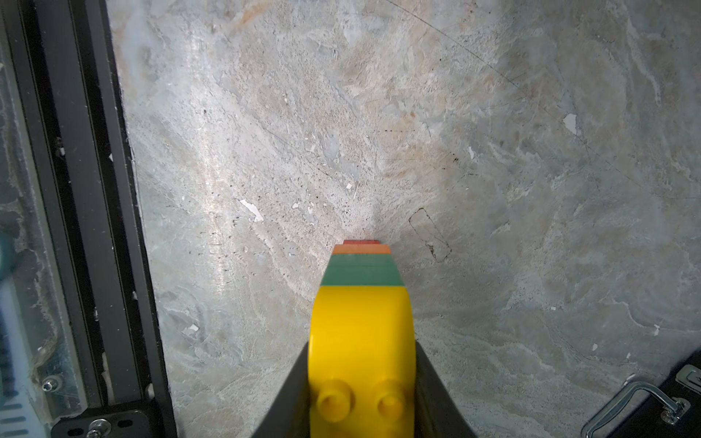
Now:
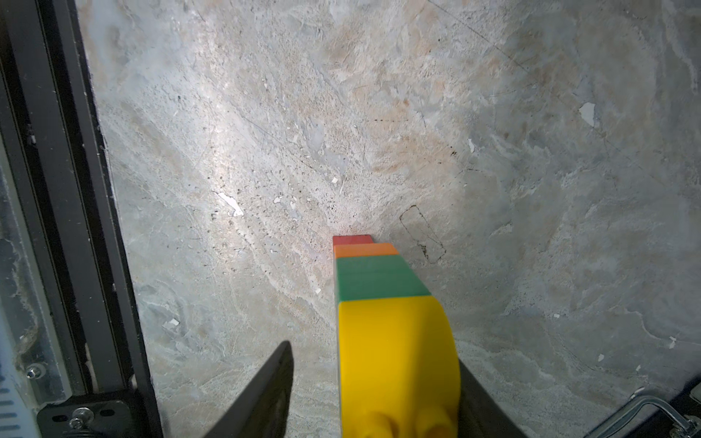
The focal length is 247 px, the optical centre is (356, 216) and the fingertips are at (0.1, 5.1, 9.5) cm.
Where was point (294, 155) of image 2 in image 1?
[311, 163]
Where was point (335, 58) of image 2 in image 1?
[349, 76]
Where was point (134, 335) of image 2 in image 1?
[154, 343]
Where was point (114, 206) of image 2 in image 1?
[138, 214]
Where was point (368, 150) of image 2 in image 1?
[379, 158]
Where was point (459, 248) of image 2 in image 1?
[463, 247]
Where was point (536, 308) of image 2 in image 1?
[534, 302]
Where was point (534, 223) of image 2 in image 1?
[529, 222]
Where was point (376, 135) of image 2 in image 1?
[386, 144]
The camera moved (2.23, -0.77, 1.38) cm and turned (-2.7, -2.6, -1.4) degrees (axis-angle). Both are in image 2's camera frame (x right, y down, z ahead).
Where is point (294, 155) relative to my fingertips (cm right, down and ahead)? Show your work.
Same point in image 1: (311, 163)
Lens distortion: small
Corrected for the turn = (311, 163) rotated by (2.7, 2.6, 1.4) degrees = (324, 150)
Disparity in x = 324 - 294 = 30 px
Pixels from centre = 324 - 356 = -32 px
Depth = (focal length * move right - pixels from centre * move ahead) / disparity = (247 * 2.23 - (-32) * 1.38) / 30 = (550.81 - (-44.16)) / 30 = 594.97 / 30 = 19.8 cm
Right of the camera ≈ -5.0 cm
Down from the camera ≈ -4.6 cm
From the fingertips = (right, down, depth) - fingertips = (-5.0, -4.6, 19.8) - (0.1, 5.1, 9.5) = (-5.1, -9.7, 10.3) cm
Between the fingers? no
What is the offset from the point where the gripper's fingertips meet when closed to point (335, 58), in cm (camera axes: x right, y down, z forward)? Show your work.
Same point in image 1: (349, 76)
Lens distortion: small
Corrected for the turn = (349, 76) rotated by (2.7, 2.6, 1.4) degrees = (364, 60)
Disparity in x = 364 - 335 = 29 px
Pixels from centre = 364 - 356 = 8 px
Depth = (focal length * move right - pixels from centre * move ahead) / disparity = (247 * 2.23 - 8 * 1.38) / 29 = (550.81 - 11.04) / 29 = 539.77 / 29 = 18.6 cm
Right of the camera ≈ -1.6 cm
Down from the camera ≈ -11.1 cm
From the fingertips = (right, down, depth) - fingertips = (-1.6, -11.1, 18.6) - (0.1, 5.1, 9.5) = (-1.7, -16.2, 9.1) cm
Between the fingers? no
